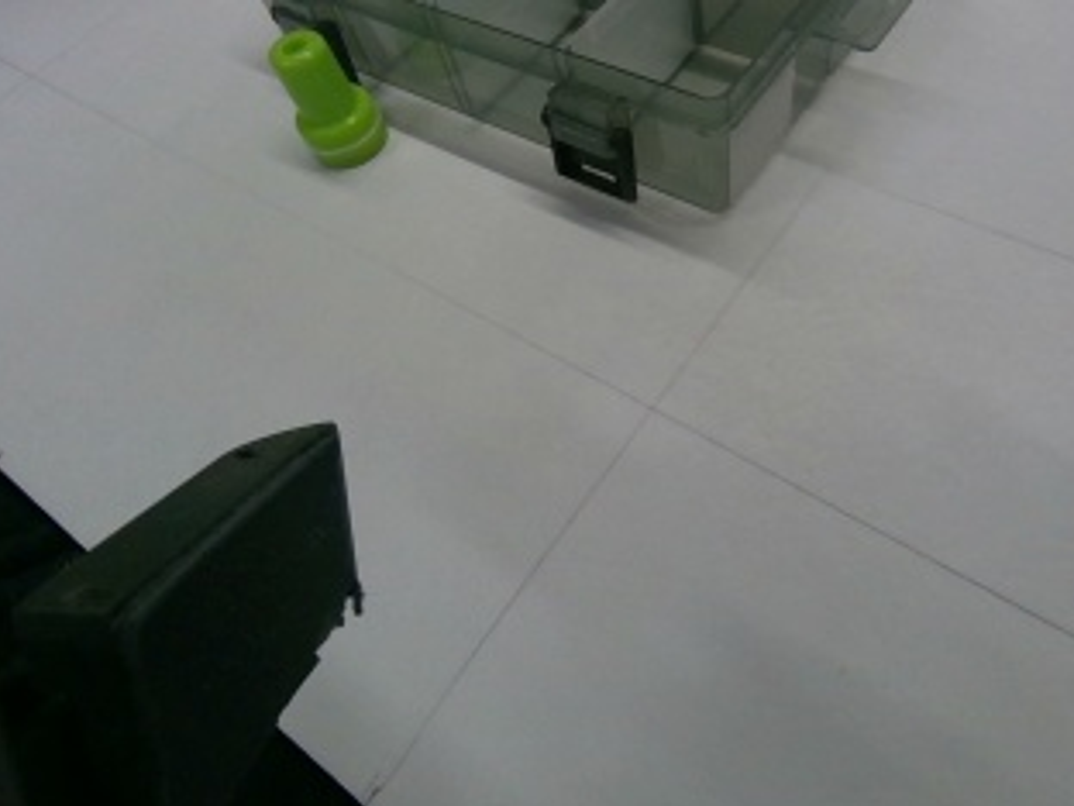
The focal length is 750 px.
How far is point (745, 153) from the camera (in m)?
0.201
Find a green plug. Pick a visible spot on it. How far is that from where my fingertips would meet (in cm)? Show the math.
Where the fingertips would meet: at (704, 456), depth ≈ 11.2 cm
Green plug: at (339, 122), depth ≈ 23.7 cm
Forward = object depth - fingertip depth = 23.7 - 11.2 = 12.5 cm
Right of the fingertips ≈ -10.6 cm
Down from the fingertips ≈ -9.9 cm
Total distance = √(forward² + right² + down²) = √(12.5² + (-10.6)² + (-9.9)²) = 19.1 cm
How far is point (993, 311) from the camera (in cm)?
19.2
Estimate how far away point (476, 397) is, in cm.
20.0
